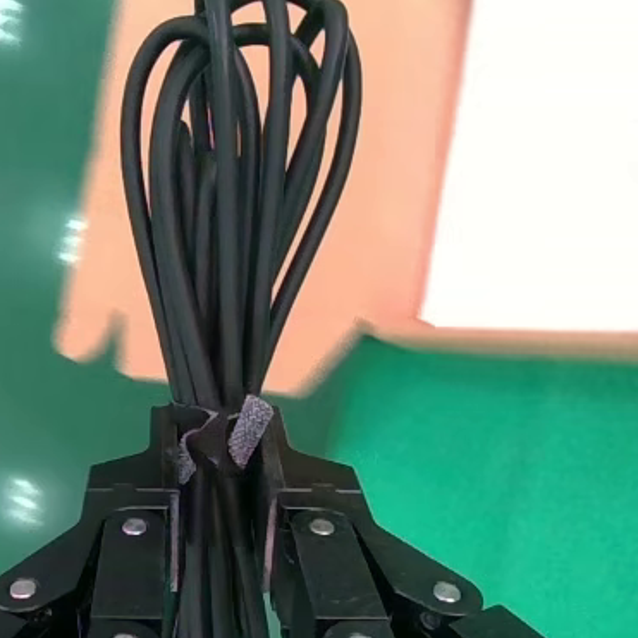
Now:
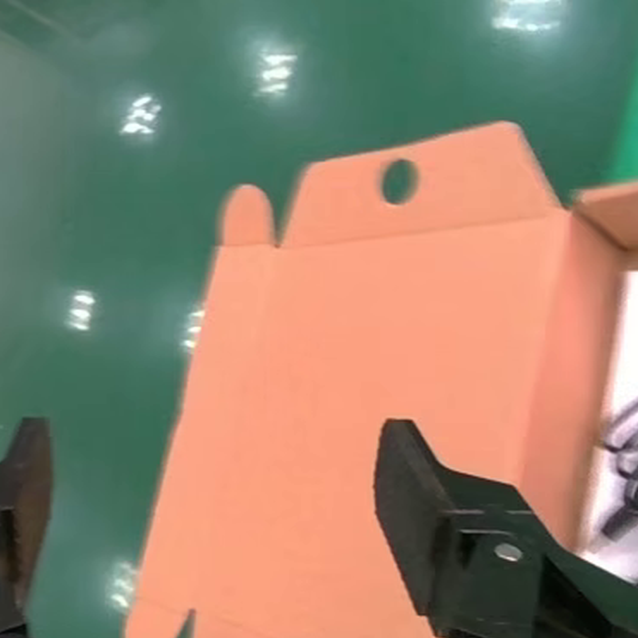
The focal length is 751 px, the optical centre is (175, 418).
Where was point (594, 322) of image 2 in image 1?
[453, 1]
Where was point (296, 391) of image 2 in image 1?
hidden
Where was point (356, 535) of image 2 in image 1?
hidden
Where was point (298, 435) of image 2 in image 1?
hidden
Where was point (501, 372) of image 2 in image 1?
[381, 42]
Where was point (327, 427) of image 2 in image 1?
hidden
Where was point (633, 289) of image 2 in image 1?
out of view
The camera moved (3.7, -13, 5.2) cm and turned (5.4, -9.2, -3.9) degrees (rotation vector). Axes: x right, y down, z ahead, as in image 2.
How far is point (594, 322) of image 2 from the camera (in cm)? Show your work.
Same point in image 1: (453, 1)
Lens distortion: small
Corrected for the turn = (453, 1) rotated by (-5.4, 9.2, 3.9) degrees = (610, 85)
Parallax in y = 85 − 322 = -237 px
Pixels from centre = 85 − 418 = -333 px
Depth = (focal length × move down − pixels from centre × move ahead) ÷ parallax = (751 × (-13) − (-333) × 5.2) ÷ (-237) = (-9763 − (-1731.6)) ÷ (-237) = -8031.4 ÷ (-237) = 33.9 cm
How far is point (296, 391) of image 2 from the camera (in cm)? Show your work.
Same point in image 1: hidden, so can't triangulate
Depth ≈ 41.9 cm
